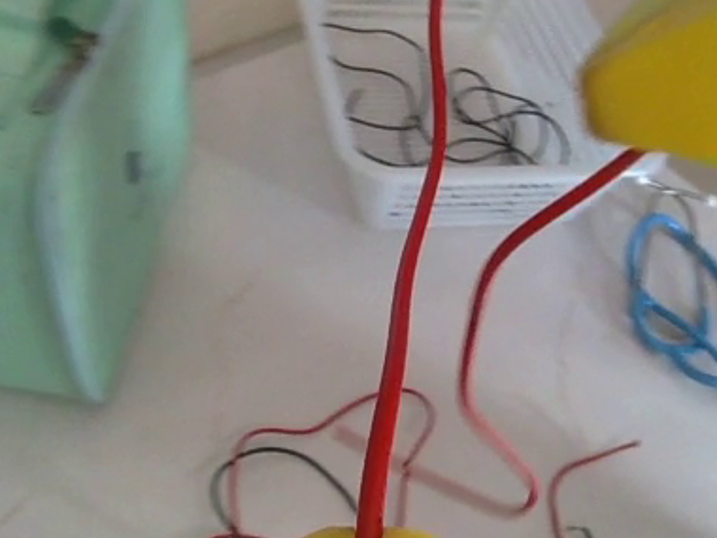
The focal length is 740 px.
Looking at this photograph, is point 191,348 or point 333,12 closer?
point 191,348

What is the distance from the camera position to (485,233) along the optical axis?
2.103ft

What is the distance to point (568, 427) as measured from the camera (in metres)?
0.535

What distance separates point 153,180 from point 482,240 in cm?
27.7

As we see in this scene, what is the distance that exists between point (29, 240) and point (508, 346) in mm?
361

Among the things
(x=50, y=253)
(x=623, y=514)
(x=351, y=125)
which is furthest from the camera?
(x=351, y=125)

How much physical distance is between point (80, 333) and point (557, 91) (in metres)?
0.499

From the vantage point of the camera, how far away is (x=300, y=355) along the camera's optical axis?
0.538 metres

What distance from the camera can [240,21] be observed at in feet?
2.485

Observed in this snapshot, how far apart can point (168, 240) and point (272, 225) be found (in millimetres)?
84

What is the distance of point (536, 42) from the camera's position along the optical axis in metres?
0.736

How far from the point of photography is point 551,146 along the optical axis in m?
0.699

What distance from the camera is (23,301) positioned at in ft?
1.222

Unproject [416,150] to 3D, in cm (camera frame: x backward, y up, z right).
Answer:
(-68.2, 10.8, 5.2)

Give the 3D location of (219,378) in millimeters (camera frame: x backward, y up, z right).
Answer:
(-515, -76, -97)

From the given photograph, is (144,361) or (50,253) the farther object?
(144,361)

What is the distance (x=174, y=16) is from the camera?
49.1cm

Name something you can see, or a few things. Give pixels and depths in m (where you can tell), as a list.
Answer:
- white perforated basket (508, 193): 0.569 m
- thin red cable (414, 221)
- blue-tubed stethoscope (697, 306): 0.623 m
- mint-green box-shaped case (36, 146): 0.326 m
